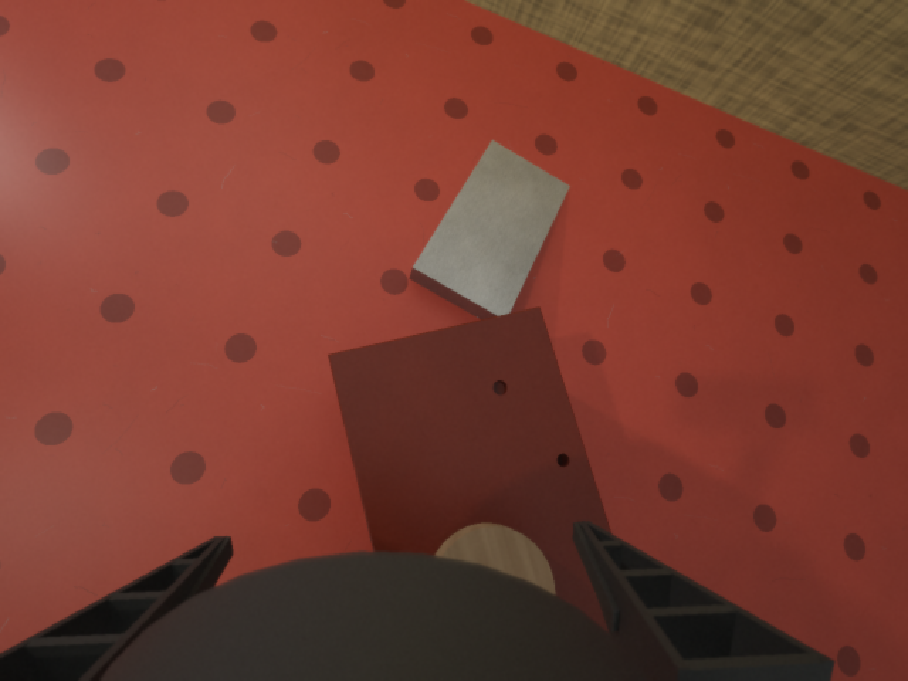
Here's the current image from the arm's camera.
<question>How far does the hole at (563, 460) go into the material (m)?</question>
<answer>0.006 metres</answer>
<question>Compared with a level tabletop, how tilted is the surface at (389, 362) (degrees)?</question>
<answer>0 deg</answer>
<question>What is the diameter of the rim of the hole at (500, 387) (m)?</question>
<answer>0.005 metres</answer>
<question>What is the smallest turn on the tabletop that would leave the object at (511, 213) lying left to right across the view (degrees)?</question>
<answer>62 deg</answer>
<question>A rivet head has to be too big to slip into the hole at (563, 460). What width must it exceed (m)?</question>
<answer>0.005 metres</answer>
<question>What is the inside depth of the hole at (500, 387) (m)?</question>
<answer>0.004 metres</answer>
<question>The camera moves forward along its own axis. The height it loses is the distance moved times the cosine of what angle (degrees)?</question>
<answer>17 deg</answer>
